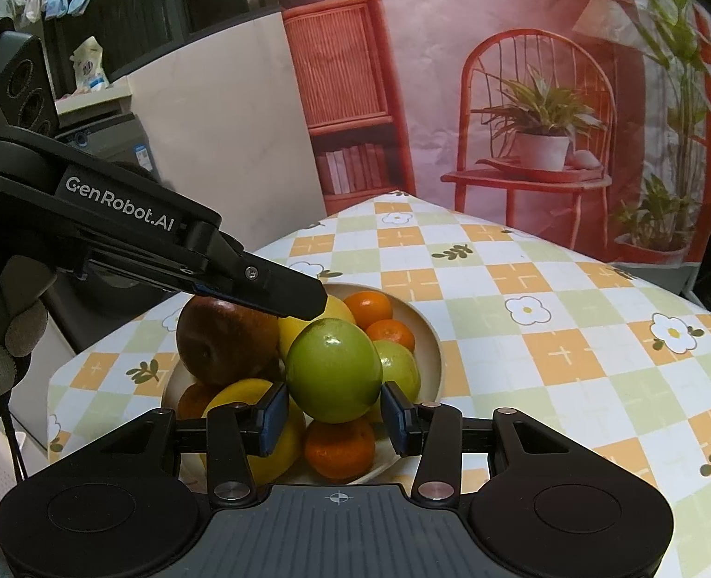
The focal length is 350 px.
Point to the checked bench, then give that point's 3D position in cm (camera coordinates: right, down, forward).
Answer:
(560, 318), at (17.4, 2.3, 25.7)

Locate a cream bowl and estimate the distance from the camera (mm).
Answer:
[432, 350], 219 mm

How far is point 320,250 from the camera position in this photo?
417mm

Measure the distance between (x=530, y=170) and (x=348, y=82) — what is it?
0.444 meters

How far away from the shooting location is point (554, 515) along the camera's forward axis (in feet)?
0.141

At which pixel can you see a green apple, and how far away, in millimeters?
(335,371), 125 millimeters

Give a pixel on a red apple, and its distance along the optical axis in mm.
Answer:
[226, 341], 179 mm

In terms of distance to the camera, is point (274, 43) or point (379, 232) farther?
point (274, 43)

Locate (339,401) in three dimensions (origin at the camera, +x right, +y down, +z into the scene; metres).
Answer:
(-0.006, 0.042, 0.126)

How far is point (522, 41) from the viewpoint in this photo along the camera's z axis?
1.729ft

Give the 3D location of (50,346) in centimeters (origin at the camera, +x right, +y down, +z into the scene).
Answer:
(-80.9, 14.0, 64.3)

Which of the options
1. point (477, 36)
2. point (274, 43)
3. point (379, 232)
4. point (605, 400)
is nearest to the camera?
point (605, 400)

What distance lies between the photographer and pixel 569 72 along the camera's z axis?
54.1 cm

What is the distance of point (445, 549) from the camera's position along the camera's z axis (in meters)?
0.041

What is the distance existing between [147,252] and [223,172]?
1.111 metres

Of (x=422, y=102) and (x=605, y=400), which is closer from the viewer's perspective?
(x=605, y=400)

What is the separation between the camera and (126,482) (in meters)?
0.047

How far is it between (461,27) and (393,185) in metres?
0.396

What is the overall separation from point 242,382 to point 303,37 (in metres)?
0.699

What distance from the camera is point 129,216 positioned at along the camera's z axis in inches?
2.87

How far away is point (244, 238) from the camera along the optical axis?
1.193 metres
